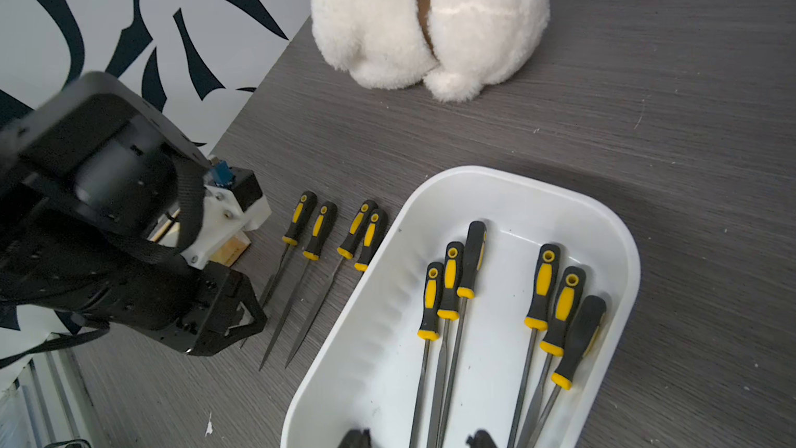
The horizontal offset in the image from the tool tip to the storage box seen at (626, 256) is 0.112 metres to the right.
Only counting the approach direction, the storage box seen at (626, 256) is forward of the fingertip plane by 0.111 metres.
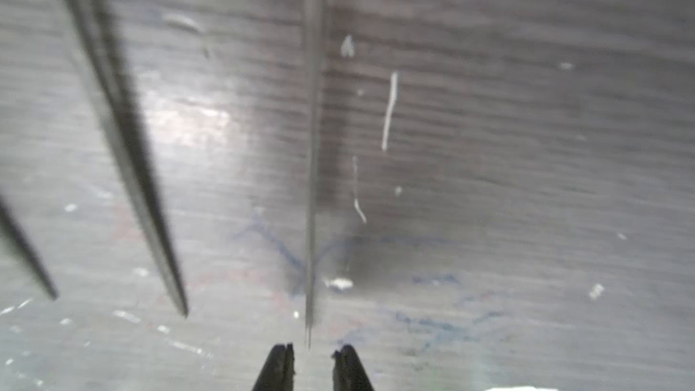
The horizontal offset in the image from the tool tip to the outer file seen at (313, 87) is 0.002 metres to the left.
